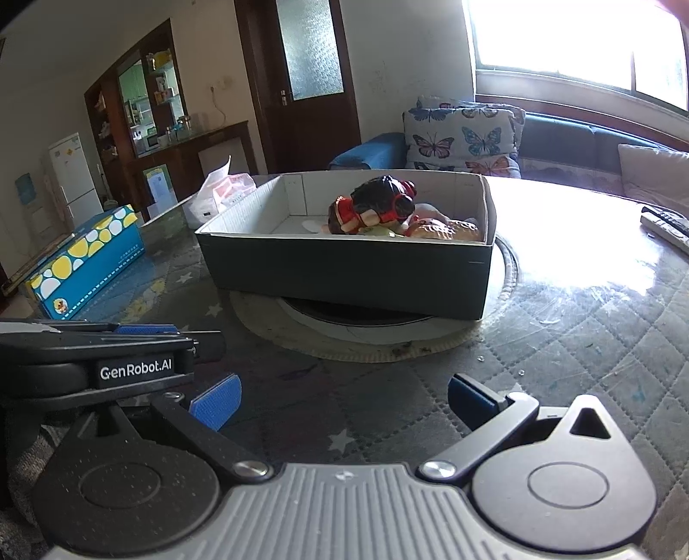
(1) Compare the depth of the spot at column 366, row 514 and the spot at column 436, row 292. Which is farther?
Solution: the spot at column 436, row 292
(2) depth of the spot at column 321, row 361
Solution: 23.4 cm
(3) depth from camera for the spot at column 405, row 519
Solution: 4.3 cm
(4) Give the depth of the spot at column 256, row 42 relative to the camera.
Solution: 177.1 cm
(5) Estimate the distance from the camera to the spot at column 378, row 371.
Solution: 21.9 cm
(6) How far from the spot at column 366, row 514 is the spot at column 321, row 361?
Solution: 19.0 cm
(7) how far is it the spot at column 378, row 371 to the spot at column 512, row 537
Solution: 18.4 cm
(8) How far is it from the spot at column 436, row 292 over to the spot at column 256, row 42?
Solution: 256.9 cm
